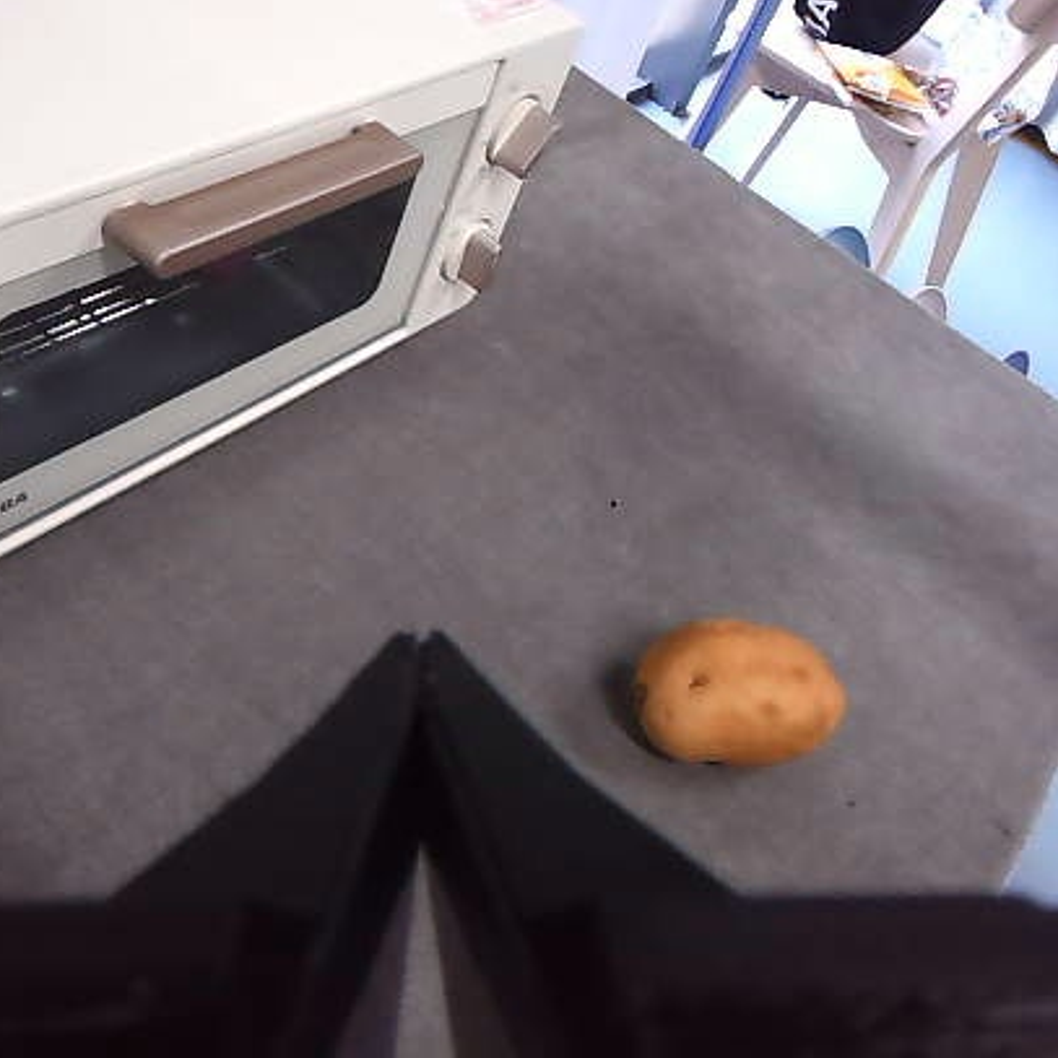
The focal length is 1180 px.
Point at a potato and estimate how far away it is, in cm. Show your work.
Location: (729, 692)
Edge pixels: (635, 691), (843, 691)
Size in pixels = 843 - 635 = 208 px
Real size ≈ 9.1 cm
Depth = focal length · real size / size in pixels = 1180 · 9.1 / 208 = 51.6 cm
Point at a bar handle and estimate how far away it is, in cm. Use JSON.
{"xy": [180, 232], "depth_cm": 38.8}
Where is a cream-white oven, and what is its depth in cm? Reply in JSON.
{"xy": [14, 167], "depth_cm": 36.8}
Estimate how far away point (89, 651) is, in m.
0.49
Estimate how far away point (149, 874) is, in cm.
8.2
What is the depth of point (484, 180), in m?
0.58
